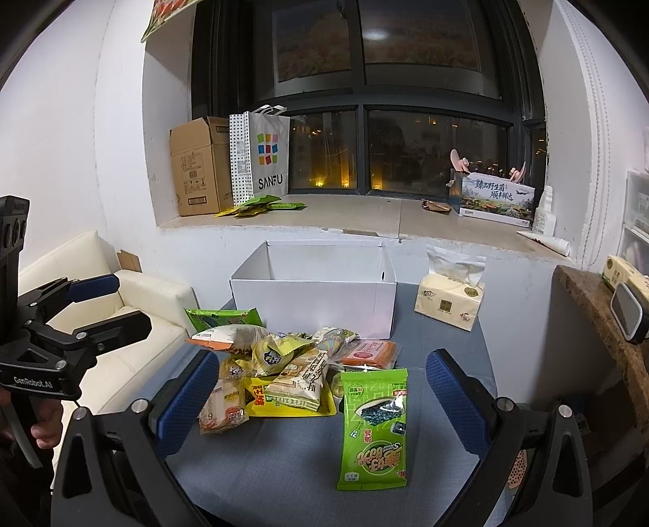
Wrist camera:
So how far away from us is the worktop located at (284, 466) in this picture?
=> roughly 237 millimetres
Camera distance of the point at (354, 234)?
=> roughly 610 millimetres
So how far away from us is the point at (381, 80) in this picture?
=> roughly 793 millimetres
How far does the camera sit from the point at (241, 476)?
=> roughly 222 millimetres
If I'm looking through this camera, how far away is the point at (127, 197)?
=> roughly 834 millimetres
